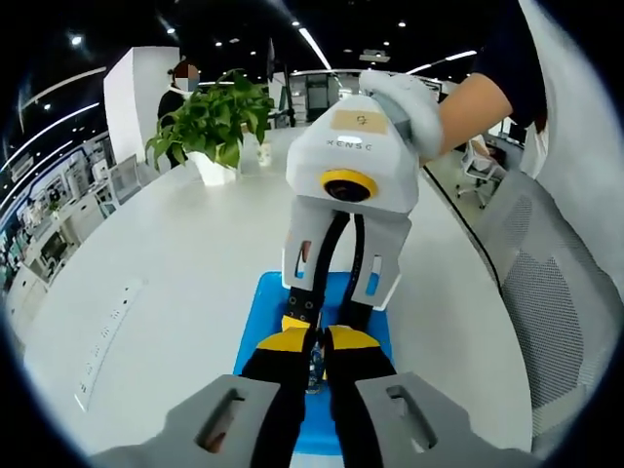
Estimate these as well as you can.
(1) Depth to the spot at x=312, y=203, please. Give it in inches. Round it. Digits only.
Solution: 6
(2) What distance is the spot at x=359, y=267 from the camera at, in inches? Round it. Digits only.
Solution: 5
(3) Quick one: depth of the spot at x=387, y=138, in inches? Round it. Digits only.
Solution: 3
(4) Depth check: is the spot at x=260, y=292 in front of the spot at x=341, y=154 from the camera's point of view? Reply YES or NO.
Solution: NO.
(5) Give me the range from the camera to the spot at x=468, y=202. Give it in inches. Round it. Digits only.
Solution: 79
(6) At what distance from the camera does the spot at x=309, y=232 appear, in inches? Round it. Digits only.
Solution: 6
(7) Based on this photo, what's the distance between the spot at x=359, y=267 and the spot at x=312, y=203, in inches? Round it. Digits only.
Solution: 2
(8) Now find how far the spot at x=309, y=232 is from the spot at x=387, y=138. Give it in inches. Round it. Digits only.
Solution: 3
